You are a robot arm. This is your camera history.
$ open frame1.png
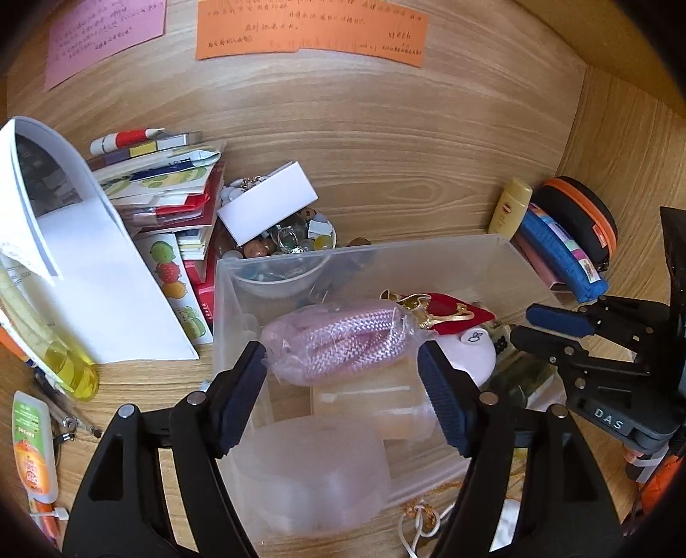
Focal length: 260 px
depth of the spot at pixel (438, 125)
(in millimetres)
Approx. 243 mm

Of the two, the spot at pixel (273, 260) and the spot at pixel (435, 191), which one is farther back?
The spot at pixel (435, 191)

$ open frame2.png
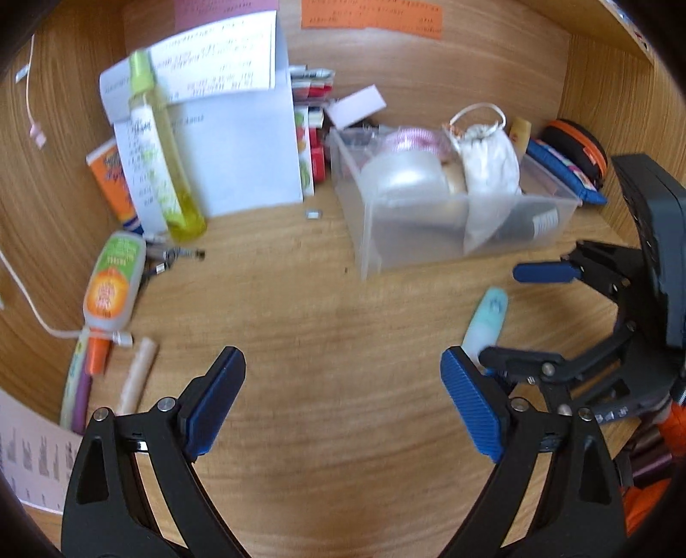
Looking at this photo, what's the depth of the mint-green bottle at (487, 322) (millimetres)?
Approx. 176 mm

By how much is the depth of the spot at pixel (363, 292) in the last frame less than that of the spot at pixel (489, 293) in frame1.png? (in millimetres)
48 mm

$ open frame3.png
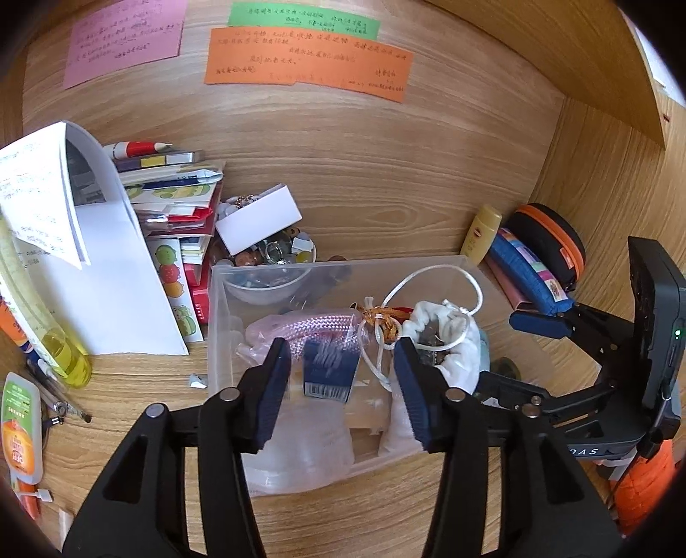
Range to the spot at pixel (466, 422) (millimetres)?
Approx. 63 mm

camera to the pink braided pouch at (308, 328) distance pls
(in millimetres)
Approx. 143 mm

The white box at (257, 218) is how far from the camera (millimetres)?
Approx. 211 mm

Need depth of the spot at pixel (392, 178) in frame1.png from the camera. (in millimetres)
Approx. 278 mm

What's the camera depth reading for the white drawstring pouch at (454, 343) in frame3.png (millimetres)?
Approx. 123 mm

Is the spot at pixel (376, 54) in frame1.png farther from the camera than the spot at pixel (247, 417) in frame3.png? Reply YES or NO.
YES

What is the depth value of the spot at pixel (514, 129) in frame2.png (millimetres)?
Approx. 351 mm

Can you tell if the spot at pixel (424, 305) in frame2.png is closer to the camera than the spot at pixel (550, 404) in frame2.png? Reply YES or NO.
NO

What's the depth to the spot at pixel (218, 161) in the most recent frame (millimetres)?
Approx. 220 mm

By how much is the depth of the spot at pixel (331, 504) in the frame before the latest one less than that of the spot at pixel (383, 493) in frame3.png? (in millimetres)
40 mm

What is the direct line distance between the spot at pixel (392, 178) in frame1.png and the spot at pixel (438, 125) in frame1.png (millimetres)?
Approx. 83 mm

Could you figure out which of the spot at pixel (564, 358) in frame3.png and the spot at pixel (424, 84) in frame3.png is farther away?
The spot at pixel (564, 358) in frame3.png

